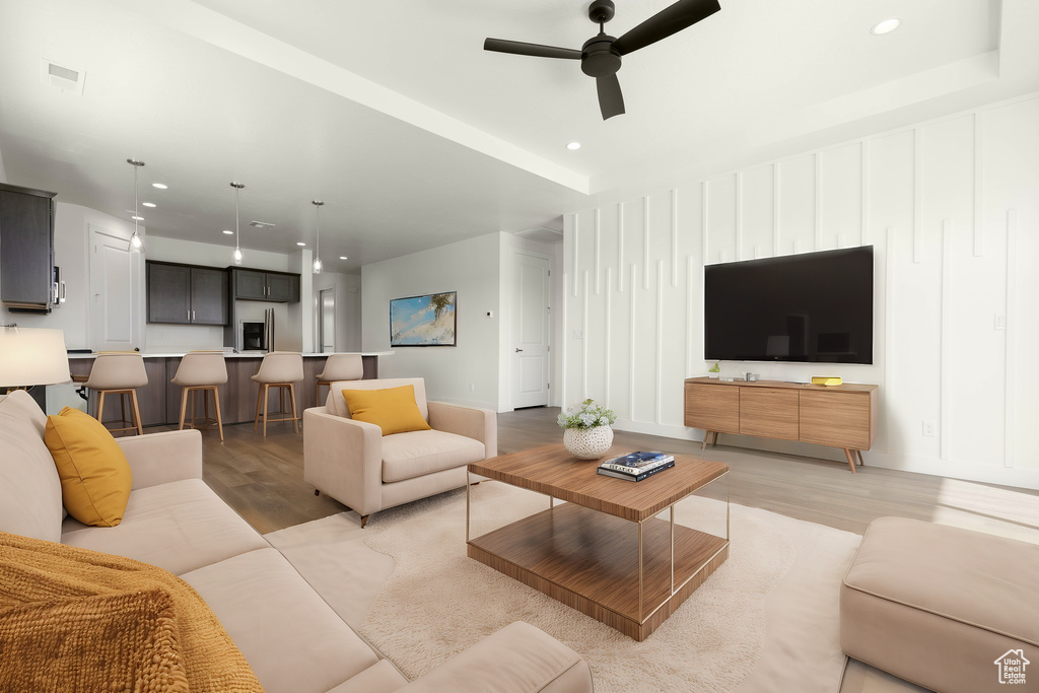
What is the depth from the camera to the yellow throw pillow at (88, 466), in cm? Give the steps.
Opposite edges: (73, 407), (108, 527)
Actual size parallel to the image plane ~ 40.9 cm
Size in pixels = sqrt((108 - 73)**2 + (527 - 407)**2) = 125 px
Focal length ~ 470 px
Depth = focal length * actual size / size in pixels = 470 * 40.9 / 125 = 153.8 cm
